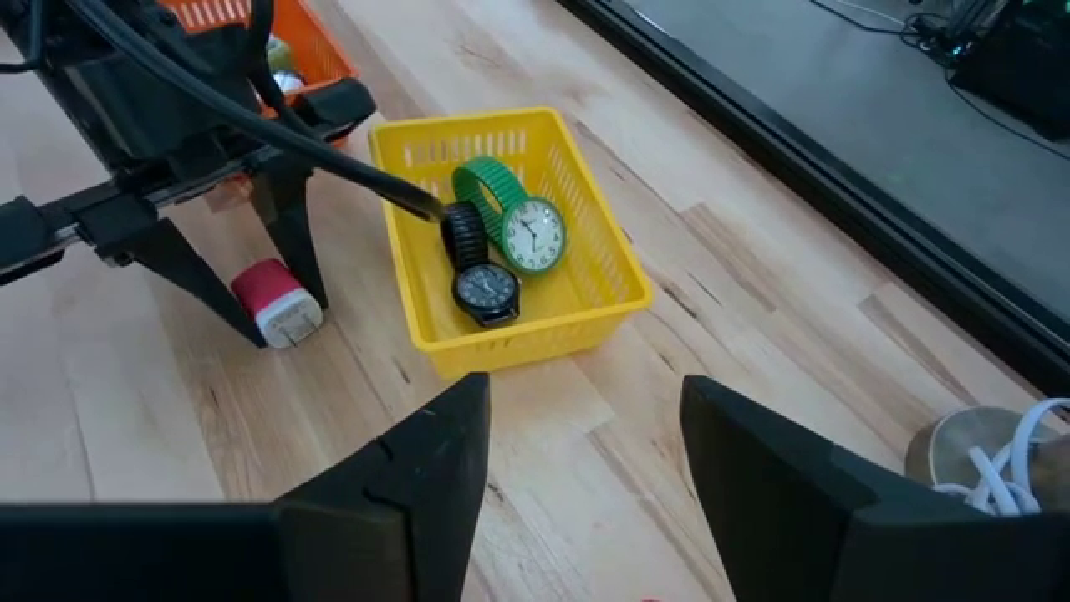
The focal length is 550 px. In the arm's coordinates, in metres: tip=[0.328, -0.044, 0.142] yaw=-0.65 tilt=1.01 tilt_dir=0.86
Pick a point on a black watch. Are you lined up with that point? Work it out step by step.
Black watch: at (485, 283)
Going straight down, the gripper lands at: (527, 569)
Gap right in the picture ≈ -0.027 m
Gap up in the picture ≈ 0.139 m
Picture right, in the arm's axes = (cos(yaw), sin(yaw)) = (cos(-0.65), sin(-0.65)) = (0.796, -0.605)
Picture up, in the arm's axes = (-sin(yaw), cos(yaw)) = (0.605, 0.796)
Move = gap right · picture right + gap up · picture up = -0.027 · (0.796, -0.605) + 0.139 · (0.605, 0.796) = (0.063, 0.127) m
Goal = tip + move = (0.328, -0.044) + (0.063, 0.127) = (0.391, 0.083) m
Distance to move = √(0.063² + 0.127²) = 0.142 m
Lined up (within 0.02 m)? 0.142 ≥ 0.02, so no
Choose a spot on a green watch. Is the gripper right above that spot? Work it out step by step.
Green watch: at (525, 224)
Going straight down, the gripper lands at: (527, 569)
Gap right in the picture ≈ -0.006 m
Gap up in the picture ≈ 0.170 m
Picture right, in the arm's axes = (cos(yaw), sin(yaw)) = (cos(-0.65), sin(-0.65)) = (0.796, -0.605)
Picture up, in the arm's axes = (-sin(yaw), cos(yaw)) = (0.605, 0.796)
Move = gap right · picture right + gap up · picture up = -0.006 · (0.796, -0.605) + 0.170 · (0.605, 0.796) = (0.098, 0.139) m
Goal = tip + move = (0.328, -0.044) + (0.098, 0.139) = (0.426, 0.095) m
Distance to move = √(0.098² + 0.139²) = 0.170 m
Lined up (within 0.02 m)? 0.170 ≥ 0.02, so no
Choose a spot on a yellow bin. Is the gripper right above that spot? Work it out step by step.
Yellow bin: at (418, 141)
Going straight down, the gripper lands at: (527, 569)
Gap right in the picture ≈ -0.070 m
Gap up in the picture ≈ 0.214 m
Picture right, in the arm's axes = (cos(yaw), sin(yaw)) = (cos(-0.65), sin(-0.65)) = (0.796, -0.605)
Picture up, in the arm's axes = (-sin(yaw), cos(yaw)) = (0.605, 0.796)
Move = gap right · picture right + gap up · picture up = -0.070 · (0.796, -0.605) + 0.214 · (0.605, 0.796) = (0.074, 0.213) m
Goal = tip + move = (0.328, -0.044) + (0.074, 0.213) = (0.402, 0.169) m
Distance to move = √(0.074² + 0.213²) = 0.225 m
Lined up (within 0.02 m)? 0.225 ≥ 0.02, so no
